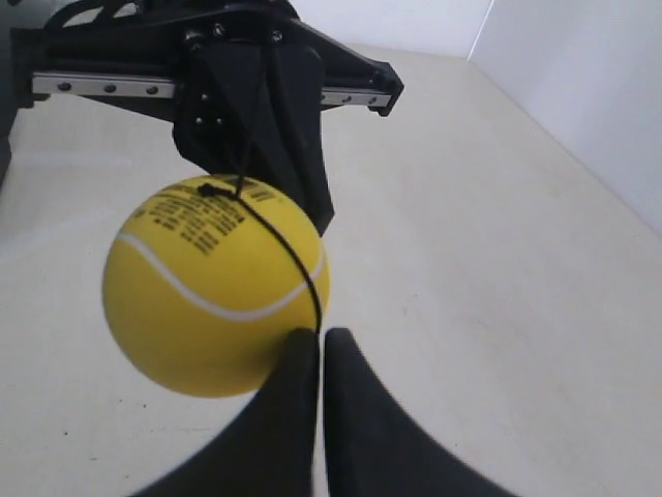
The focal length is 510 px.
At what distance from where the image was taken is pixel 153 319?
4.25 inches

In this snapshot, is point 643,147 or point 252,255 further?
point 643,147

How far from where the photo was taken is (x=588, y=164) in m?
0.737

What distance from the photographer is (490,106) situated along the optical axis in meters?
0.854

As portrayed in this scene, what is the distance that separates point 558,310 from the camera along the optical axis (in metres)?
0.473

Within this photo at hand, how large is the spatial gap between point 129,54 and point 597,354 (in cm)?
42.7

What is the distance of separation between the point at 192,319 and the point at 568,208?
61.9 cm

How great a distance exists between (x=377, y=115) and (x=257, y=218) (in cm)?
63.0

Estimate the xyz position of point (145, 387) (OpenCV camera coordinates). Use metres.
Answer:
(-0.114, 0.099, 0.318)

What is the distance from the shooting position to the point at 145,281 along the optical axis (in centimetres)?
10.8

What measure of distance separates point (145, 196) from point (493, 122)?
21.98 inches

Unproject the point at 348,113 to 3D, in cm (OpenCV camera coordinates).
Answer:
(2.5, -15.7, 70.4)

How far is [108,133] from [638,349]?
0.545 m

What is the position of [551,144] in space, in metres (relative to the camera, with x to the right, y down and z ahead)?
(0.341, -0.127, 0.788)

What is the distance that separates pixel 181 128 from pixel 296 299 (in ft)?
0.353

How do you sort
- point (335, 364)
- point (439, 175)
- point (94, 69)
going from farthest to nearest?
point (439, 175) → point (94, 69) → point (335, 364)

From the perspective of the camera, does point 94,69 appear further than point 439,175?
No

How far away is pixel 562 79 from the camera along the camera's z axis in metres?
0.783

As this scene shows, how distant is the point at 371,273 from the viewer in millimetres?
452

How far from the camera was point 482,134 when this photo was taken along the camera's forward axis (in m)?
0.757

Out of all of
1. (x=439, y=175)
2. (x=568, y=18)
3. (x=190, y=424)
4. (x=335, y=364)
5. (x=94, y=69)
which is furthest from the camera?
(x=568, y=18)

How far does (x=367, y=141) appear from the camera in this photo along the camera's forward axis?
2.138 ft

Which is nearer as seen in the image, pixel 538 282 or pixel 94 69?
pixel 94 69
